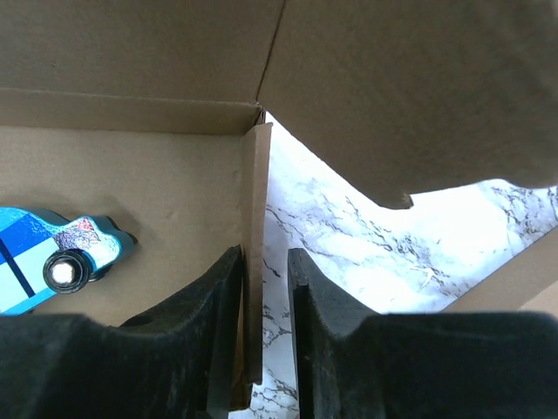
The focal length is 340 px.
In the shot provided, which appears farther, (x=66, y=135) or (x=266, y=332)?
(x=266, y=332)

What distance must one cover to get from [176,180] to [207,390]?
0.321 ft

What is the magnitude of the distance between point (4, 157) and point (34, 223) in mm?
39

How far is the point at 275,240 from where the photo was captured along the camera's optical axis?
0.165 metres

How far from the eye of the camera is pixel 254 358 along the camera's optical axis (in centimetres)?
12.2

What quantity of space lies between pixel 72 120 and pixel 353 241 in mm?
133

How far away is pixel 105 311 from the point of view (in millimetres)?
153

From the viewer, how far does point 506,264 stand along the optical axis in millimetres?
180

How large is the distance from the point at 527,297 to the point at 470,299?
0.086 ft

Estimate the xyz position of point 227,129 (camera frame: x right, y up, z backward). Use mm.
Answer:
(-22, 35, -146)

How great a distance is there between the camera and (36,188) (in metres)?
0.144

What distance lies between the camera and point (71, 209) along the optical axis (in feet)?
0.480

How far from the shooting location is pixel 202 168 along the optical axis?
15.3cm

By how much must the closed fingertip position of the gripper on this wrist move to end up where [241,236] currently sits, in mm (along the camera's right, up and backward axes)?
(-11, 7, -5)

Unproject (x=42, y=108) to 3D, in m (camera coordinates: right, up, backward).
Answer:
(-0.087, 0.037, -0.123)

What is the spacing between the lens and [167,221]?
0.501 feet

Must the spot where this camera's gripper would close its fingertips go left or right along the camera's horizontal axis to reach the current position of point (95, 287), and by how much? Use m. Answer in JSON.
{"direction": "left", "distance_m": 0.075}

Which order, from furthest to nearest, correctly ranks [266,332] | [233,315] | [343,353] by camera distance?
[266,332] → [233,315] → [343,353]

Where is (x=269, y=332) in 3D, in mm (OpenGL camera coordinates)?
(-5, -60, -169)

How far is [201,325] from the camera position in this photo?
0.237ft

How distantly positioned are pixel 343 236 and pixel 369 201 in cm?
2.1

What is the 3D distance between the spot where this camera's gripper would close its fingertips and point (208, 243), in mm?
27

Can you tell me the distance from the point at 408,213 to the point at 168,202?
11.6cm

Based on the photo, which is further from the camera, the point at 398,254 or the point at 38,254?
the point at 398,254

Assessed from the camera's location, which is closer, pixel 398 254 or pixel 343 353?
pixel 343 353

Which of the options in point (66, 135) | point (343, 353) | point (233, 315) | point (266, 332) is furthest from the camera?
point (266, 332)

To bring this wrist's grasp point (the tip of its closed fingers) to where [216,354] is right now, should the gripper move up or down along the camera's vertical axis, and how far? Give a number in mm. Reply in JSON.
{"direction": "down", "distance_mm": 18}
